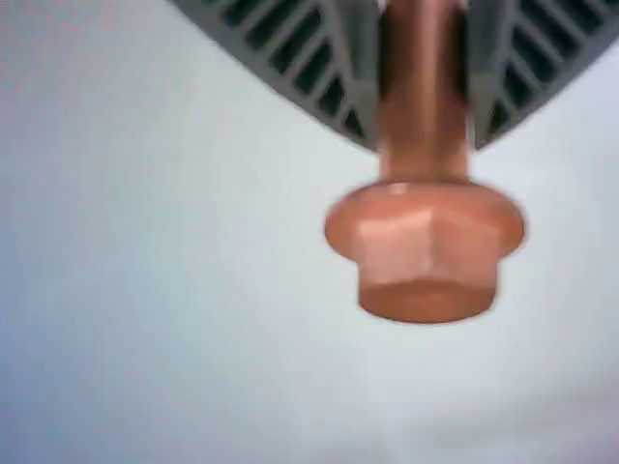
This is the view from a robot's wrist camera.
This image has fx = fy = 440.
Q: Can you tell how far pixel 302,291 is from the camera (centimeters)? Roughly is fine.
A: 19 cm
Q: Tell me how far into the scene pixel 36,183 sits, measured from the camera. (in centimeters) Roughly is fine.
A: 18 cm
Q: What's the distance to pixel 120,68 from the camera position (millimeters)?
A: 169 mm
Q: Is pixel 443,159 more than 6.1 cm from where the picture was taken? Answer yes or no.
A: Yes
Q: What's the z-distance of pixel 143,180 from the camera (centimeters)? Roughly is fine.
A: 18 cm
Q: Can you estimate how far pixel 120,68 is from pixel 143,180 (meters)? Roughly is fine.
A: 0.04 m
